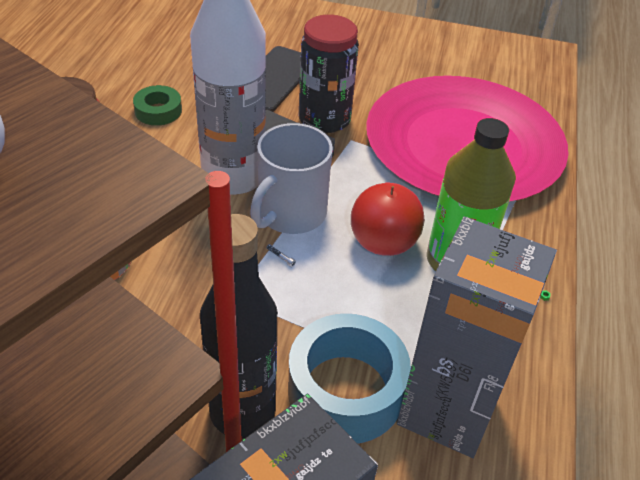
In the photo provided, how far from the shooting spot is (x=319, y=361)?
2.334ft

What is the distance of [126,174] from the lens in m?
0.369

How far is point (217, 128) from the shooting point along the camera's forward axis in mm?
805

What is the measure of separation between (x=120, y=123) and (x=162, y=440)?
19.9cm

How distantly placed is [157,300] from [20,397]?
29.3 centimetres

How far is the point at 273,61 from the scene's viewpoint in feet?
3.445

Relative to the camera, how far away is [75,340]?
19.74 inches

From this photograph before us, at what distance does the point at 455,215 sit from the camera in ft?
2.419

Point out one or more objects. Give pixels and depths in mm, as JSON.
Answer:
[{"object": "jar", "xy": [328, 72], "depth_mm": 886}]

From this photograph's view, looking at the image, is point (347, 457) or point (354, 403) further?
point (354, 403)

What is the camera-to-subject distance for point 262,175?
794 mm

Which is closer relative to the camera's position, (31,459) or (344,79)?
(31,459)

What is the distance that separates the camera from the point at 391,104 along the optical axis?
0.982 metres

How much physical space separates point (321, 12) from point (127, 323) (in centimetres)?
78.0

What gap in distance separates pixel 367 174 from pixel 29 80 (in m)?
0.536

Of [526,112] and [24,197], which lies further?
[526,112]

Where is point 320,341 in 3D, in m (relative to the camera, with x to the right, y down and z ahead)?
(0.000, 0.093, 0.687)

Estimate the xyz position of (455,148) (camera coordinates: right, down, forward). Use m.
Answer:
(0.170, -0.115, 0.944)
